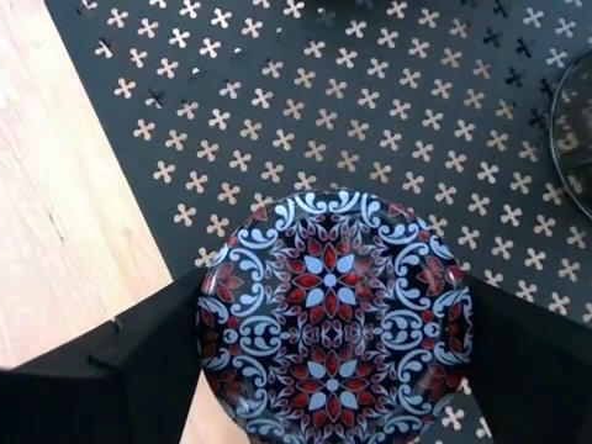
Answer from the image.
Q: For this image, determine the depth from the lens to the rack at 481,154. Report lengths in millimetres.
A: 132 millimetres
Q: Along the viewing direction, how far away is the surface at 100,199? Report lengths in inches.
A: 10.6 inches
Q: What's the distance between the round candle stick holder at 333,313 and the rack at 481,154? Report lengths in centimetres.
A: 8.4 centimetres
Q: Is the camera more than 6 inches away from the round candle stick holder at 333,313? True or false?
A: false
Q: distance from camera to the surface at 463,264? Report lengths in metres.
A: 0.129 metres
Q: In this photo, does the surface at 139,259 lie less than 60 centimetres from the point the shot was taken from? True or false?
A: true
